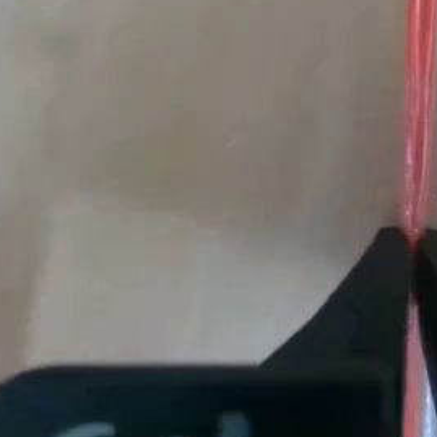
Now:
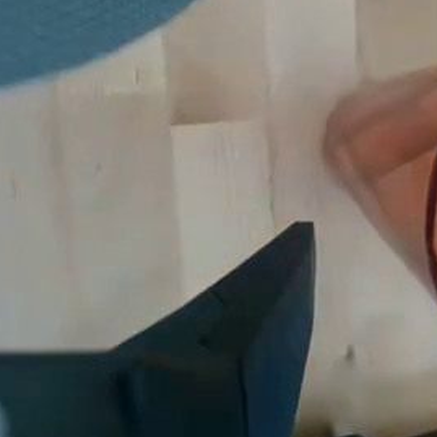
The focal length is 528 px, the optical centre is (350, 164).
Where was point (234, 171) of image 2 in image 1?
out of view
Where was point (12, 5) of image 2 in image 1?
out of view
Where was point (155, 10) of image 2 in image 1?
out of view
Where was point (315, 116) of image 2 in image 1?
out of view
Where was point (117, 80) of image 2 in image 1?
out of view
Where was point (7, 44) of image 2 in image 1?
out of view
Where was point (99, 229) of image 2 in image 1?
out of view
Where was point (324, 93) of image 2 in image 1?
out of view
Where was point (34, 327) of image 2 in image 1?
out of view
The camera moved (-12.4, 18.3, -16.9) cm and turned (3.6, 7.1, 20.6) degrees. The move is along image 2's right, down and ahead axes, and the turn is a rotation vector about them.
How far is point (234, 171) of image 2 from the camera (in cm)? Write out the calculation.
Same point in image 1: out of view, so can't triangulate
Depth ≈ 26.8 cm
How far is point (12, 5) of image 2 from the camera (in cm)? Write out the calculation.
Same point in image 1: out of view, so can't triangulate
Depth ≈ 23.1 cm
